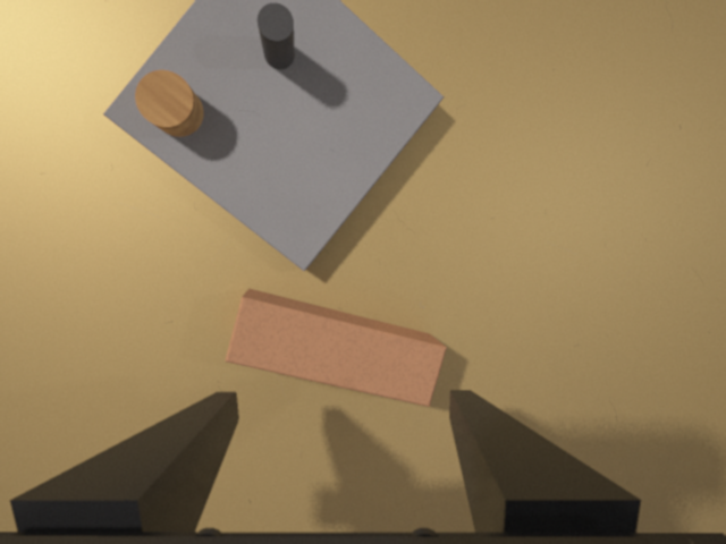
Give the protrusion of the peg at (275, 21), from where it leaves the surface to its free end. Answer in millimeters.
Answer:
24
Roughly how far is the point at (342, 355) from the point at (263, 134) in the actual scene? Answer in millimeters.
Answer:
82
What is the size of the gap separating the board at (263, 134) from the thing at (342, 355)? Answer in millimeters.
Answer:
13
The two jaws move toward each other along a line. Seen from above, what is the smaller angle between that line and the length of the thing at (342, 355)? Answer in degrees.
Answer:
17
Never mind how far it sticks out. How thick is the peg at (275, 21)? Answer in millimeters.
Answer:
11
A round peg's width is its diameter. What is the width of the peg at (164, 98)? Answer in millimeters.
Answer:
17
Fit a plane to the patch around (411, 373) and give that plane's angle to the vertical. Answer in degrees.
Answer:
90
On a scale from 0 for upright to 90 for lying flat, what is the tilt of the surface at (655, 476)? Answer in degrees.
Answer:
90
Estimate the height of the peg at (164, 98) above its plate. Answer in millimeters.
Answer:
15
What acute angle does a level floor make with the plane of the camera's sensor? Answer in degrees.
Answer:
10
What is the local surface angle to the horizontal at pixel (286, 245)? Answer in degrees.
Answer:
0
